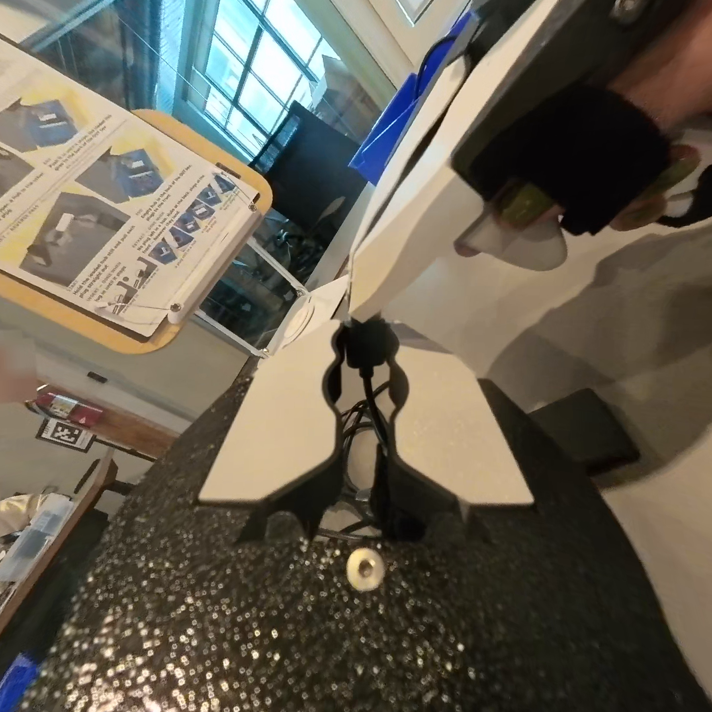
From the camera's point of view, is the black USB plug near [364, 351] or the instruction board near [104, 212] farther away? The instruction board.
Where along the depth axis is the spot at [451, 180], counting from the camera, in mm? Around 76 mm.
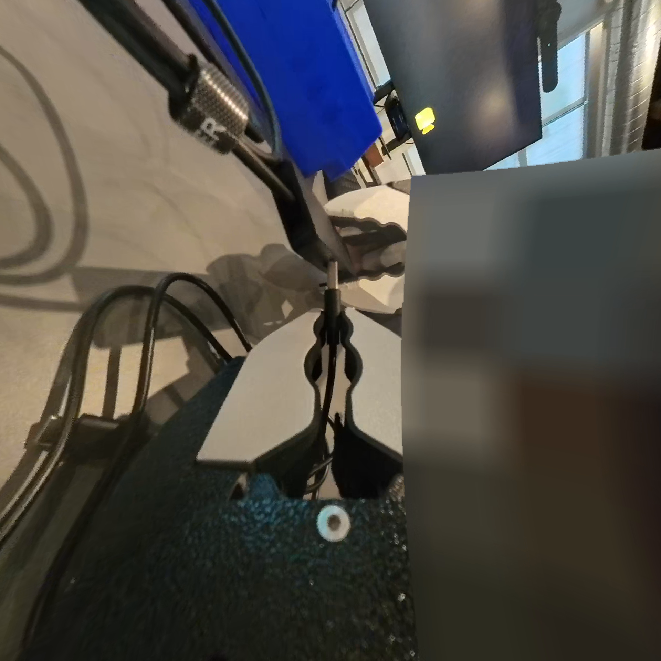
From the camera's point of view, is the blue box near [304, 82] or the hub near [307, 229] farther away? The blue box.
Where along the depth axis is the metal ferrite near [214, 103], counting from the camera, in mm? Around 63 mm.
